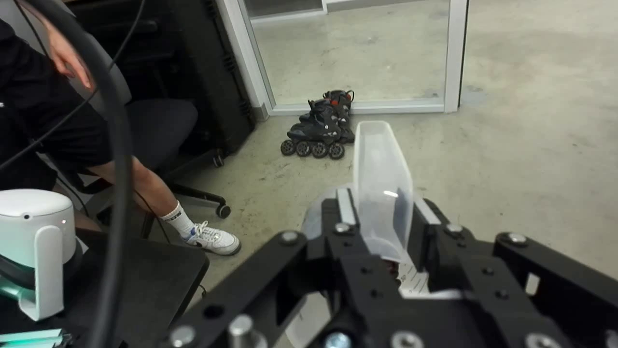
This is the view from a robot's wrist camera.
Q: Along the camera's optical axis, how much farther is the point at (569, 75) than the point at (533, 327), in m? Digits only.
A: 1.97
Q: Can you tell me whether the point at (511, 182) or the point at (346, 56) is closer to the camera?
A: point at (511, 182)
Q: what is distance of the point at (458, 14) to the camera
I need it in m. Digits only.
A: 1.65
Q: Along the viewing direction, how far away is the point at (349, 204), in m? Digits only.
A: 0.15
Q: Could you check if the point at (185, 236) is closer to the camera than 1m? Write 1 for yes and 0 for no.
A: 0
